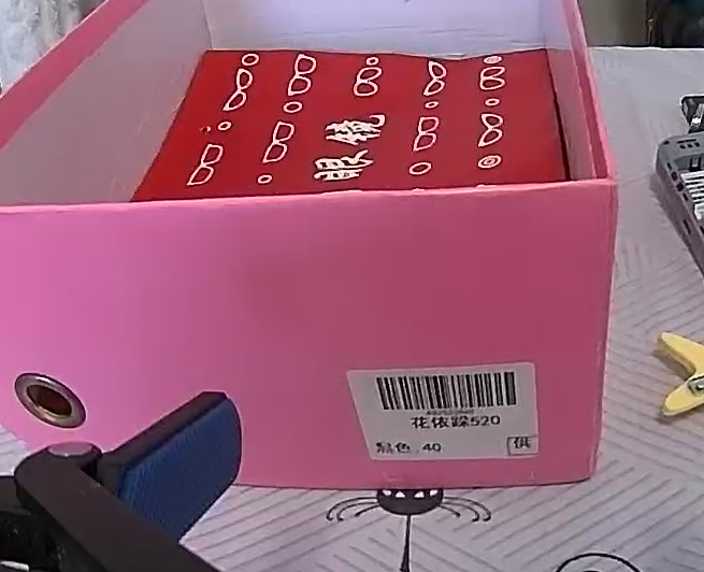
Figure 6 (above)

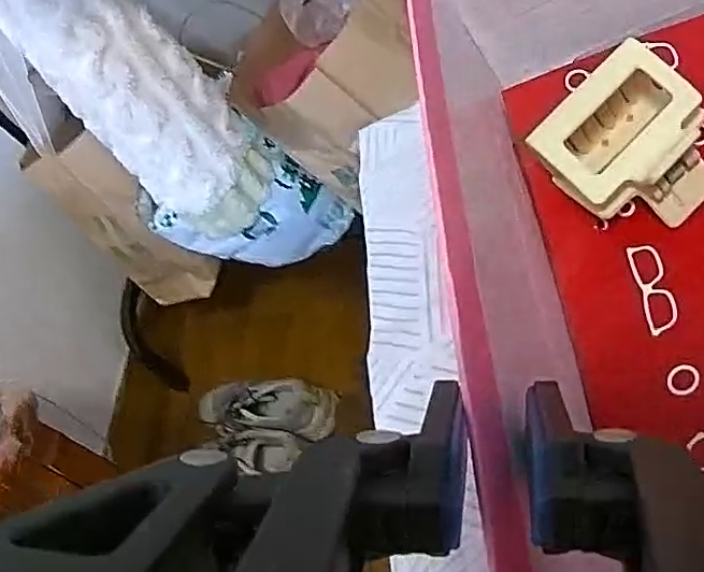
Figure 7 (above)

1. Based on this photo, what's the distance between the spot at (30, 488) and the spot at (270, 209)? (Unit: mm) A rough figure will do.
I get 507mm.
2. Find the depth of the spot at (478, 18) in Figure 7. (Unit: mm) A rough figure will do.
I'd say 292mm.
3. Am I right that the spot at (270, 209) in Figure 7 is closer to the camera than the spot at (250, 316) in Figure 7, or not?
yep
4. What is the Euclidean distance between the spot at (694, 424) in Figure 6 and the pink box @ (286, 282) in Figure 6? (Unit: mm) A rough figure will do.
My estimate is 148mm.
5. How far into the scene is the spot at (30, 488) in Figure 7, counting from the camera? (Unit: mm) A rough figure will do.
The camera is 733mm from the spot at (30, 488) in Figure 7.
